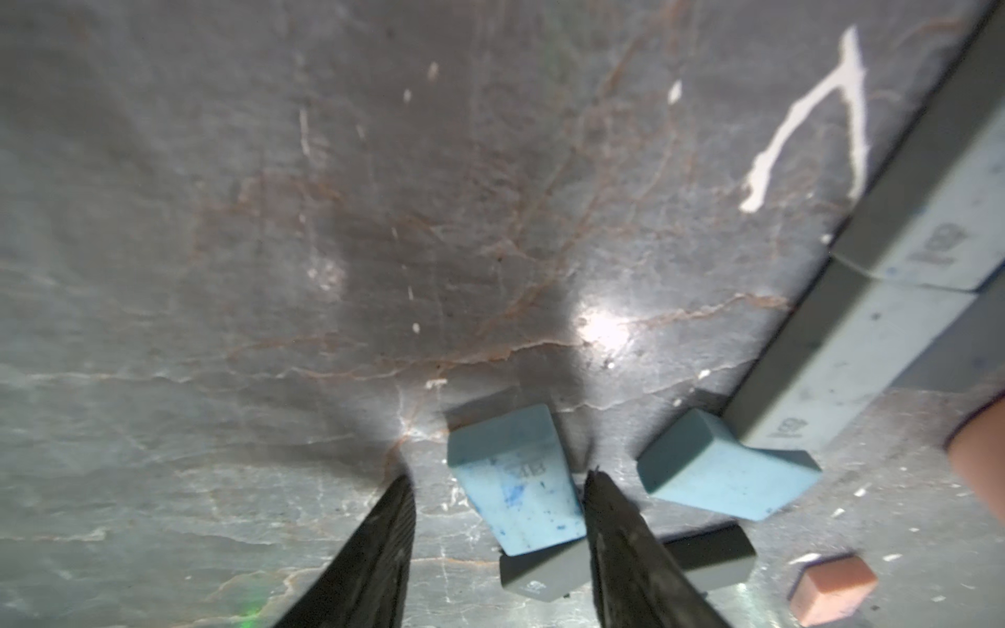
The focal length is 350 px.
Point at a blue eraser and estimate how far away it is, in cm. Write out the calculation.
Pixel: (507, 465)
Edge pixels: (468, 499), (568, 468)
Apparent size = sqrt((568 - 468)^2 + (499 - 468)^2) = 105 px
Physical size ≈ 2.5 cm
Distance from the camera = focal length * physical size / apparent size = 350 * 2.5 / 105 = 8.3 cm
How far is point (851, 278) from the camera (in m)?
0.065
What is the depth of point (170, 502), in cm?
8.8
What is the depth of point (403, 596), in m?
0.092
